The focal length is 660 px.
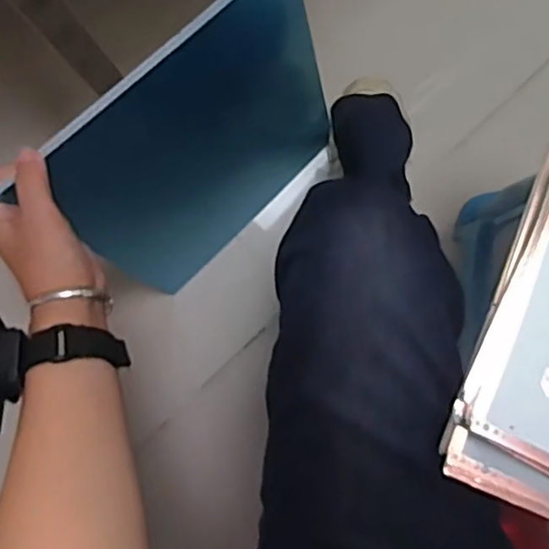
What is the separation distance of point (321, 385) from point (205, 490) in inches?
19.14

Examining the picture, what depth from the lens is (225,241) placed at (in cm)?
91.1

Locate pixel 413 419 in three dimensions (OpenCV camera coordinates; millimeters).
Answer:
(92, 89, 441)

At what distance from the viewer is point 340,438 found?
17.65 inches

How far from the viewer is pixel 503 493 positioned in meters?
0.41

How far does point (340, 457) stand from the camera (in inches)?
17.71

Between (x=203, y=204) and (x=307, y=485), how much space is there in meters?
0.46

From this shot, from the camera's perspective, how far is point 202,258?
90.6cm

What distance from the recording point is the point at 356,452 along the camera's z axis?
44.9 cm

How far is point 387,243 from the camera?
1.441 feet

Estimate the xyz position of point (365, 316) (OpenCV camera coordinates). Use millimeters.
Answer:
(60, 24, 431)

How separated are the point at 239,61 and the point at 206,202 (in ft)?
0.71

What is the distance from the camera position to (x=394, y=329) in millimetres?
433

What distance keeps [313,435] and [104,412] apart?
133 millimetres

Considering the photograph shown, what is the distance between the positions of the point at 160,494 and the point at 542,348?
0.61 meters

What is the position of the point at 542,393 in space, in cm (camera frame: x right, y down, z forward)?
(15.4, 6.6, 37.8)

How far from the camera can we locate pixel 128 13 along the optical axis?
0.99m
